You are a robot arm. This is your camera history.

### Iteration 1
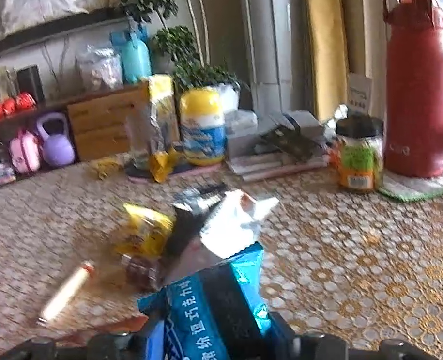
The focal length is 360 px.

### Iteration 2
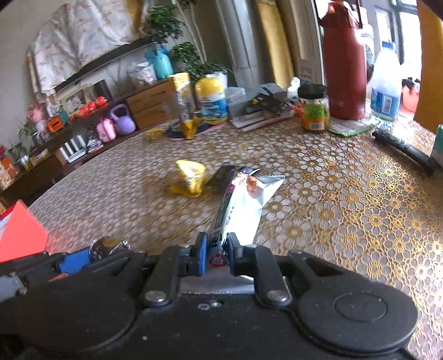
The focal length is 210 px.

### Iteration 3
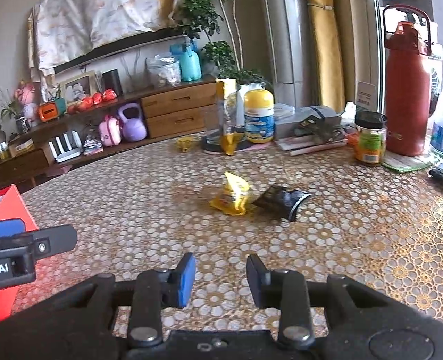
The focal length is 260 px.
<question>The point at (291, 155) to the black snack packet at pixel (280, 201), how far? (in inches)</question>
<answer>7.1 in</answer>
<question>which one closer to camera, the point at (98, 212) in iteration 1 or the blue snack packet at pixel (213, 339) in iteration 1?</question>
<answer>The blue snack packet at pixel (213, 339) in iteration 1</answer>
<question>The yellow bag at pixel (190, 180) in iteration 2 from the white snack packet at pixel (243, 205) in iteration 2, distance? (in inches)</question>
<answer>5.8 in</answer>
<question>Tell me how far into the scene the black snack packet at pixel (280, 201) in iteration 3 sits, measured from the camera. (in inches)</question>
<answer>12.4 in</answer>
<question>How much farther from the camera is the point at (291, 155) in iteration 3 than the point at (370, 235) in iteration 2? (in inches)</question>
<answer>11.4 in</answer>
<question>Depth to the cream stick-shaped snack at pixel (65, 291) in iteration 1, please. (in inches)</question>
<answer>11.5 in</answer>
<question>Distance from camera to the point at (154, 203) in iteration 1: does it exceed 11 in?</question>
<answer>Yep</answer>
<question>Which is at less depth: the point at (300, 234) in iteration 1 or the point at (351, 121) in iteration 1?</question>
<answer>The point at (300, 234) in iteration 1</answer>
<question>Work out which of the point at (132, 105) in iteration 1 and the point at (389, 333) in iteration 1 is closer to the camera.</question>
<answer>The point at (389, 333) in iteration 1</answer>
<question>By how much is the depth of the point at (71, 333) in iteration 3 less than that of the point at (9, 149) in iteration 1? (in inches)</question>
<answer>59.5 in</answer>
